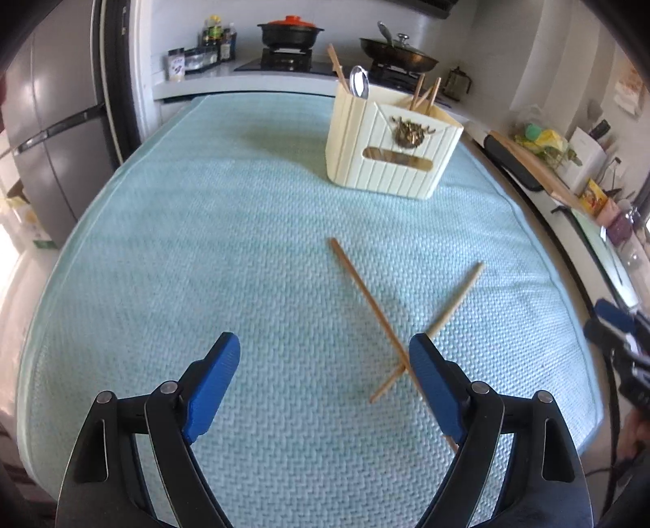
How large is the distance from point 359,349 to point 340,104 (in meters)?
0.282

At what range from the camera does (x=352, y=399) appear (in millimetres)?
168

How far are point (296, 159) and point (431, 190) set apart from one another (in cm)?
20.6

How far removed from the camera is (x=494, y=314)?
23.7 centimetres

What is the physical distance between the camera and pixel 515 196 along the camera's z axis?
1.502 feet

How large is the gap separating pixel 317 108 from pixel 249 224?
445 mm

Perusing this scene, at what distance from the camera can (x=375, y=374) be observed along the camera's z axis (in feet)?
0.600

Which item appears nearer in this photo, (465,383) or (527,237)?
(465,383)

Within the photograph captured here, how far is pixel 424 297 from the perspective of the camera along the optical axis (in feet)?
0.781

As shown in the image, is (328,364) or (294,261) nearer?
(328,364)

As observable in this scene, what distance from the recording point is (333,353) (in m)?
0.190

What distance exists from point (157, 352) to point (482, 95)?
1351 millimetres

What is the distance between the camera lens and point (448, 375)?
79mm

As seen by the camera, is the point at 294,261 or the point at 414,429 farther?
the point at 294,261

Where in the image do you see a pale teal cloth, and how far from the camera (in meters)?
[202, 227], 0.249 meters

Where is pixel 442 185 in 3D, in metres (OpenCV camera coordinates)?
(0.208, -0.147, 0.387)

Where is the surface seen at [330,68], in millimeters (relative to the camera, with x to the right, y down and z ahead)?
(28, -772, 736)

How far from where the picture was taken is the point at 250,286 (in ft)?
0.704
